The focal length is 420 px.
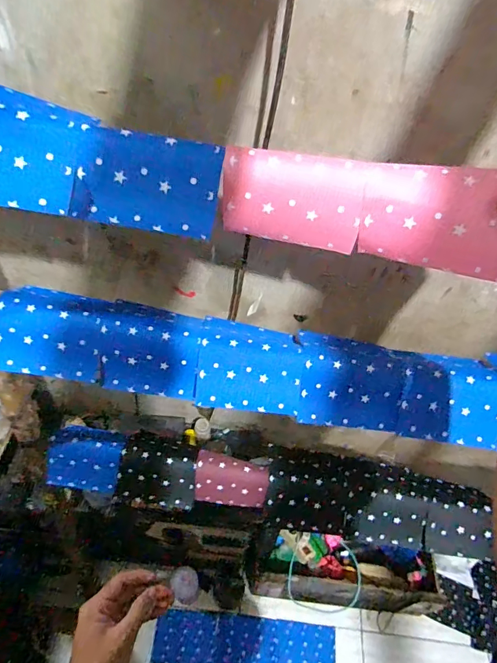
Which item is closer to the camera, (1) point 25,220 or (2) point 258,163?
(2) point 258,163

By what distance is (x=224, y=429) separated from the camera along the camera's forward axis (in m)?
1.178

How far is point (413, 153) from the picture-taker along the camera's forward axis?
0.576m

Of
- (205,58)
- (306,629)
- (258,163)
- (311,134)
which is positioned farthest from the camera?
(306,629)

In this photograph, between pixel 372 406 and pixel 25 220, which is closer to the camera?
pixel 372 406

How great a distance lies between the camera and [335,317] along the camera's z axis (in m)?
0.823

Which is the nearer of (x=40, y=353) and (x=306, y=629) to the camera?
(x=40, y=353)

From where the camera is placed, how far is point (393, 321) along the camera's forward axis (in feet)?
2.725

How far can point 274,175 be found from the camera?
44.5cm

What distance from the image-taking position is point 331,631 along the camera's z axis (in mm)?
1324

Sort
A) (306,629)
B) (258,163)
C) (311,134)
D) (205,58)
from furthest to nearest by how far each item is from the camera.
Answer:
(306,629) > (311,134) > (205,58) > (258,163)

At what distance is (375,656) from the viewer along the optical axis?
127.3 centimetres

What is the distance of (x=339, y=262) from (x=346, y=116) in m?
0.245

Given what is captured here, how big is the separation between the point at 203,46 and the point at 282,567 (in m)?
1.411

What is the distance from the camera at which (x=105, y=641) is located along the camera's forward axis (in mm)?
397

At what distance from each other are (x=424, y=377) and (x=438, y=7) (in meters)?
0.432

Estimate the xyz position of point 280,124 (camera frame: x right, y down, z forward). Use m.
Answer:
(0.041, -0.266, 0.564)

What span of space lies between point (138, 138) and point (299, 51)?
22.0cm

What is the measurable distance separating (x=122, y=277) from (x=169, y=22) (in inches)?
17.12

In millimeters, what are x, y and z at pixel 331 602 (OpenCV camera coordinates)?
(273, 895, 1323)

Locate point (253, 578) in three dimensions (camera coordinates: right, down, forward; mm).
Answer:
(18, 842, 1361)

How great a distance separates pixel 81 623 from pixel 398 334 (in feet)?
2.349

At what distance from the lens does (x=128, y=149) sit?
1.456 ft
